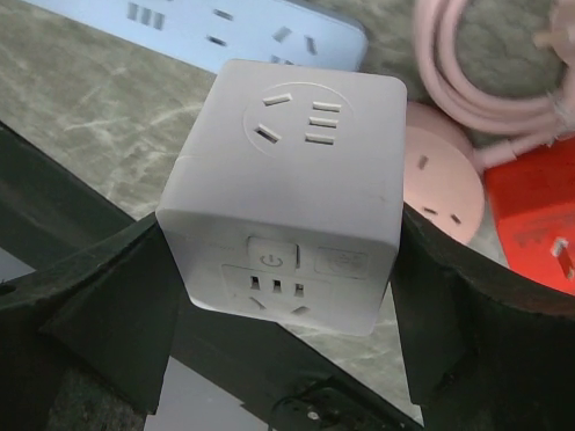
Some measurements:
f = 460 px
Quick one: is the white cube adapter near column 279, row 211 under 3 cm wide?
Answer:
no
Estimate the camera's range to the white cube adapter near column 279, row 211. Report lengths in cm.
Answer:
10.7 cm
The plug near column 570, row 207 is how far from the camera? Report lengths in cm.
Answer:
19.1 cm
